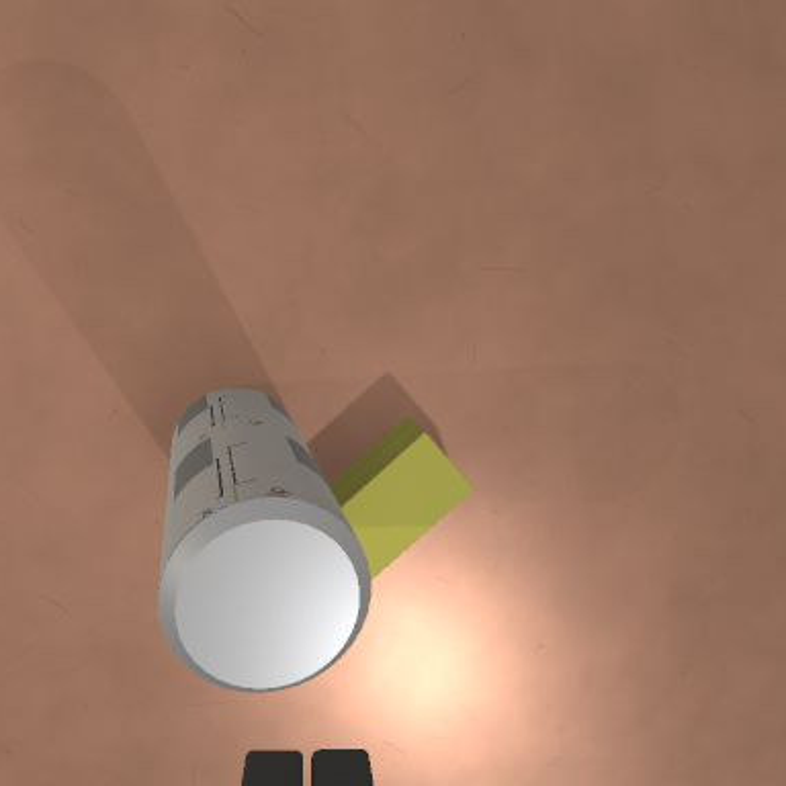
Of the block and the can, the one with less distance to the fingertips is the can.
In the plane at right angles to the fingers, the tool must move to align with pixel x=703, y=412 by 19 centimeters to the right and 4 centimeters up.
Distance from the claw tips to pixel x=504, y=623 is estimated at 27 centimeters.
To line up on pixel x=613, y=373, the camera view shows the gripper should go up.
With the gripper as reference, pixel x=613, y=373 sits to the right.
